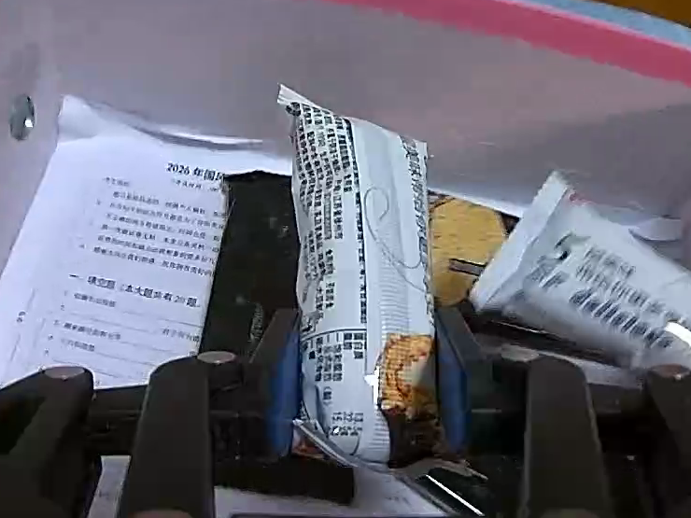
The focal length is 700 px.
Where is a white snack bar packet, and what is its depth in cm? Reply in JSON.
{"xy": [359, 178], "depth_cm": 15.2}
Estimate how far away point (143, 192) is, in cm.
27.6
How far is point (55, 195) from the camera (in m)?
0.265
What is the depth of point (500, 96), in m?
0.249
